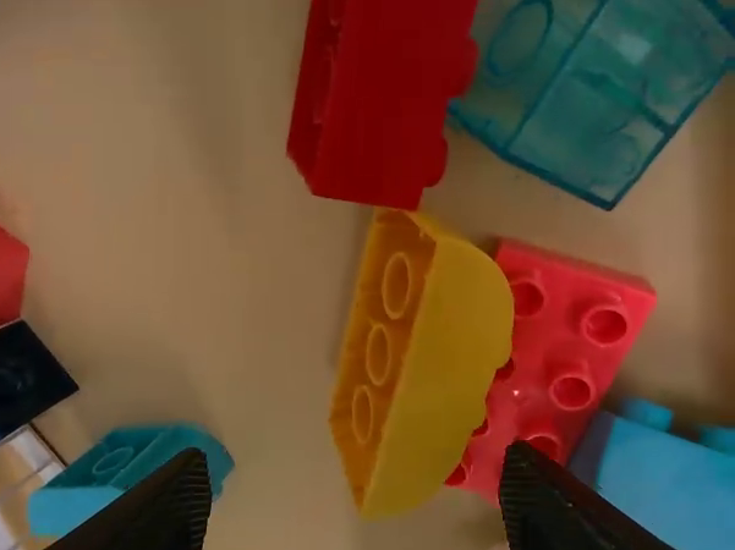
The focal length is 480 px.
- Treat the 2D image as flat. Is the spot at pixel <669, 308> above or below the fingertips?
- above
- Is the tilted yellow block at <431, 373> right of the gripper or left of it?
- right
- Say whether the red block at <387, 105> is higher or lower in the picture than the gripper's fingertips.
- higher
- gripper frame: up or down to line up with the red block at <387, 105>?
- up
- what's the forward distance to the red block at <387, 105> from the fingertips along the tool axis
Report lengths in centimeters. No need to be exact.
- 1 cm
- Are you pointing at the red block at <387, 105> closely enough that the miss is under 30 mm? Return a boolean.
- false
